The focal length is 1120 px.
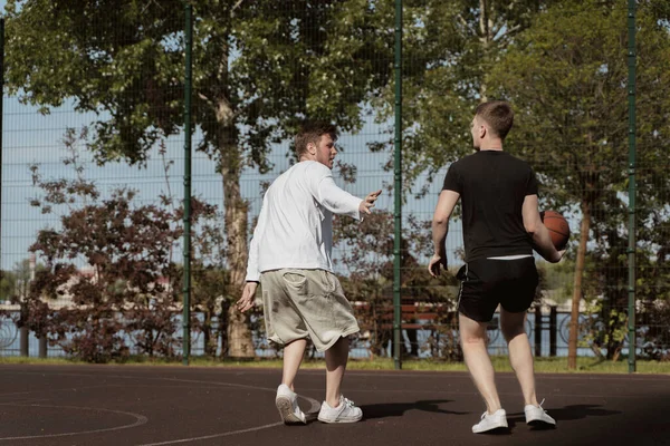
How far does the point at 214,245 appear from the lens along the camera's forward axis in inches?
529

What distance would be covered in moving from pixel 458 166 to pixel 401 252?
6754 mm

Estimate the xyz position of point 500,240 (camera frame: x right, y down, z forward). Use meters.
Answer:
(0.89, 0.09, 6.05)

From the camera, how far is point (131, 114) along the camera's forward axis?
14.4 meters

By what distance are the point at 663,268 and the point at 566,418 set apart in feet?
19.2

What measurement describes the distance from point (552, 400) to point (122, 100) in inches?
319

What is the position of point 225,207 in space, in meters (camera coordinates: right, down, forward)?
(-1.30, -0.18, 13.28)

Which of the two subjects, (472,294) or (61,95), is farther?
(61,95)

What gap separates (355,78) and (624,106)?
3.49 metres

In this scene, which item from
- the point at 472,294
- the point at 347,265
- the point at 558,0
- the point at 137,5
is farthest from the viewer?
the point at 558,0

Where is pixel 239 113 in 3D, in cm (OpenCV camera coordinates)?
(-120, -138, 1410)

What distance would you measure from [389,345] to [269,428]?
258 inches

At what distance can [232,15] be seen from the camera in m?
16.0

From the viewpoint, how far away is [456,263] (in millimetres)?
12555

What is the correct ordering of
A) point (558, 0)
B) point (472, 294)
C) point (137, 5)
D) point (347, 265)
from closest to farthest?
1. point (472, 294)
2. point (347, 265)
3. point (137, 5)
4. point (558, 0)

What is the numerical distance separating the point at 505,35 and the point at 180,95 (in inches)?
513

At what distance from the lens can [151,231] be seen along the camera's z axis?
1358cm

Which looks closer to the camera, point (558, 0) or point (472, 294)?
point (472, 294)

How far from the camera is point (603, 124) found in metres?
12.6

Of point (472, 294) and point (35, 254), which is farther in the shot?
point (35, 254)

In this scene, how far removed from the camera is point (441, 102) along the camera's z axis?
15.4 m

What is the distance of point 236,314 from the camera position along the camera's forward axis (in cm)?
1354

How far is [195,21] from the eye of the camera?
16375 millimetres
